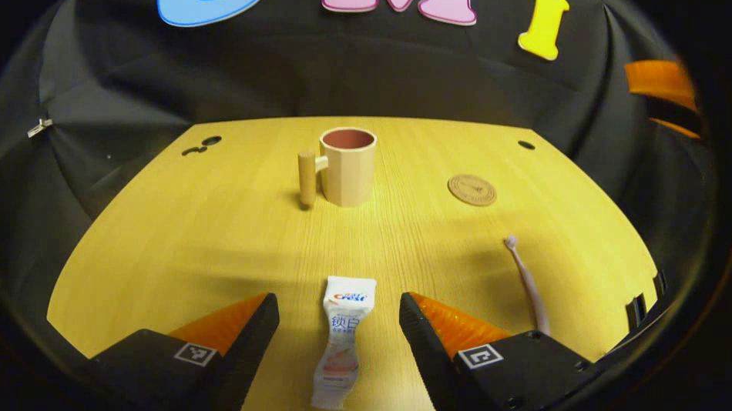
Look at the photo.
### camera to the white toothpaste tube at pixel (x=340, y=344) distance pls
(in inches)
I'd estimate 7.6 in.

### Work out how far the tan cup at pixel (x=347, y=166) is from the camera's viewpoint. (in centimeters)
30.8 cm.

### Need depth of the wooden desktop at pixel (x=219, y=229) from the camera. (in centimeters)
Approximately 30.0 cm.

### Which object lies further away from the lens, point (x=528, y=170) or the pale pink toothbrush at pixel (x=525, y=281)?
Point (x=528, y=170), it's more distant.

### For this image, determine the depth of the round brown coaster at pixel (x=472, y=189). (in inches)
Estimated at 15.7 in.

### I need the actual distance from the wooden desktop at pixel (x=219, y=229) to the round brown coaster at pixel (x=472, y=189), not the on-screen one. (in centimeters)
Close to 40.7 cm.

